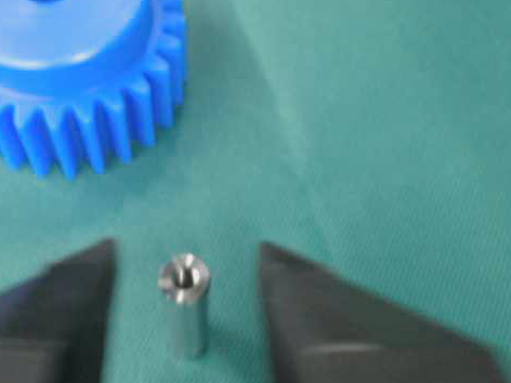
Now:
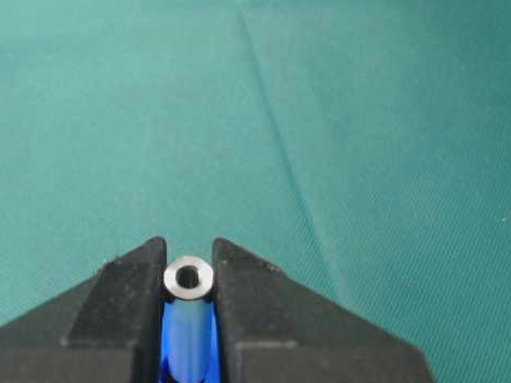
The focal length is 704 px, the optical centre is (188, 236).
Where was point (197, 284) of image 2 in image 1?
moved
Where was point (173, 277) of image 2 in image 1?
moved
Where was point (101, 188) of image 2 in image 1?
out of view
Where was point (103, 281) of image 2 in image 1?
on the gripper
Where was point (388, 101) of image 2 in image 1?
out of view
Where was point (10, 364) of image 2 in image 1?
on the gripper
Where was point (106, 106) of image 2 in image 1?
out of view
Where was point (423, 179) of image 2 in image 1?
out of view
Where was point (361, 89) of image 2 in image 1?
out of view
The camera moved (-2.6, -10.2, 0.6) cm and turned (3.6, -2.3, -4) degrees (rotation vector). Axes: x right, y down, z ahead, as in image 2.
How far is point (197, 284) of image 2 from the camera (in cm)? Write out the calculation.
Same point in image 1: it moved, so can't triangulate
Depth by eye ≈ 14.1 cm
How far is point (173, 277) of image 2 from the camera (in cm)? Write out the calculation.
Same point in image 1: it moved, so can't triangulate
Depth by eye ≈ 13.9 cm
